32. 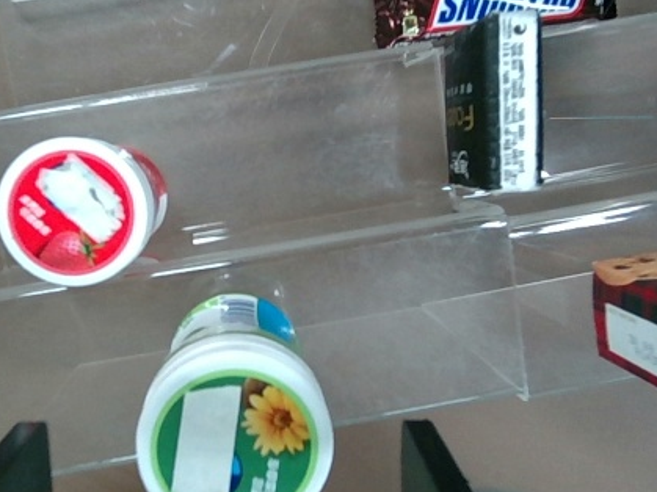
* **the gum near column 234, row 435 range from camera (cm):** 15.9
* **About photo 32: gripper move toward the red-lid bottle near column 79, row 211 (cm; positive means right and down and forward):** (-5.8, -4.8, +6.8)
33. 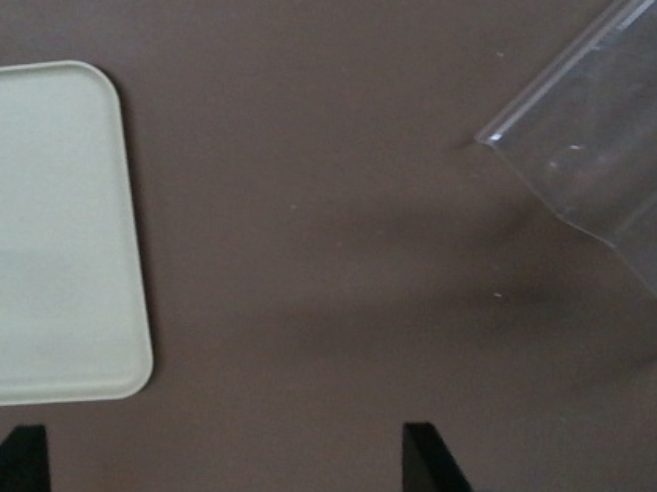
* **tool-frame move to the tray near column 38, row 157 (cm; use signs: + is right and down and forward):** (-16.7, -6.1, +31.7)
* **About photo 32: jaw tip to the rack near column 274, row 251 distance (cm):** 10.3
